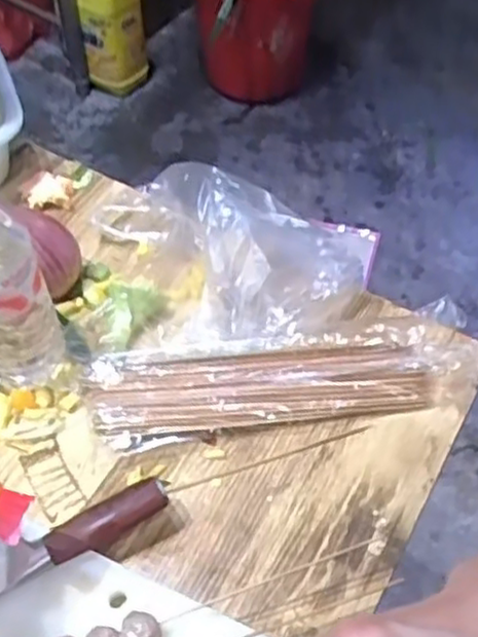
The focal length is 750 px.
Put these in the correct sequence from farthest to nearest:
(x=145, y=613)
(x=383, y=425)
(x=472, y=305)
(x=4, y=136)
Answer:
(x=472, y=305)
(x=4, y=136)
(x=383, y=425)
(x=145, y=613)

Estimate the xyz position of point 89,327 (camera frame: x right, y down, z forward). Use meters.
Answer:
(-0.130, 0.010, 0.667)

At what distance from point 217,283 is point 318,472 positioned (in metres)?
0.193

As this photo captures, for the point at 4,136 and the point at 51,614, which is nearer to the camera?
the point at 51,614

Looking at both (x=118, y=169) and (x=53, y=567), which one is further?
(x=118, y=169)

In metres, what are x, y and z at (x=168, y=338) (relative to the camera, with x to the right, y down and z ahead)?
(-0.063, 0.019, 0.670)

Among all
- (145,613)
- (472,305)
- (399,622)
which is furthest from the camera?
(472,305)

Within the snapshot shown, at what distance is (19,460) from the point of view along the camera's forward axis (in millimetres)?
612

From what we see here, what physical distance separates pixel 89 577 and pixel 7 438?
0.483ft

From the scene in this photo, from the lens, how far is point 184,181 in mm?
697

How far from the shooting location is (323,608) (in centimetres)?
54.5

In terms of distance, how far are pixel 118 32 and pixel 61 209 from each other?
37.11 inches

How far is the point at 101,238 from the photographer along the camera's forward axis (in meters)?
0.740

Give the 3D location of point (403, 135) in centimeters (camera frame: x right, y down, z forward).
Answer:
(35.9, -39.2, 167.0)

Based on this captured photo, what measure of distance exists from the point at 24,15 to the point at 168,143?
0.374 m

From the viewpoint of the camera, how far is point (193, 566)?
1.853 feet

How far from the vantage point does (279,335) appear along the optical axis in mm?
656

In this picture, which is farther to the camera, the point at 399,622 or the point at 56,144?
the point at 56,144

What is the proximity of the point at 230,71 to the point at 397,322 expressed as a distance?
117.4cm

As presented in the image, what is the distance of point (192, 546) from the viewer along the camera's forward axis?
57.6 centimetres

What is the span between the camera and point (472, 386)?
663mm

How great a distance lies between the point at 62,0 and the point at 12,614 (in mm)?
1373

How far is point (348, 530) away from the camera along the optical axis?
0.589m
